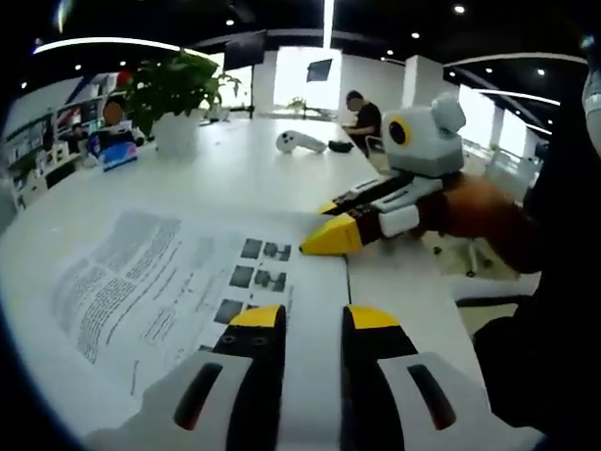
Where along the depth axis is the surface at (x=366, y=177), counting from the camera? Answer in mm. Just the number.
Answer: 384
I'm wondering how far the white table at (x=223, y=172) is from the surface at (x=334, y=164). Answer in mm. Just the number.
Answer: 238
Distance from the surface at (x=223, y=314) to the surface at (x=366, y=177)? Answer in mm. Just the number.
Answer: 355
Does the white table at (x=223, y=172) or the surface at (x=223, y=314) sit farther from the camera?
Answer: white table at (x=223, y=172)
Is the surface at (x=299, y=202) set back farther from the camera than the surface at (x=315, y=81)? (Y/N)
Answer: N
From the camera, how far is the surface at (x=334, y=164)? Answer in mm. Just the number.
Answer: 446
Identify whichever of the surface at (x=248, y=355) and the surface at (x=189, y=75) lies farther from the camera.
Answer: surface at (x=189, y=75)
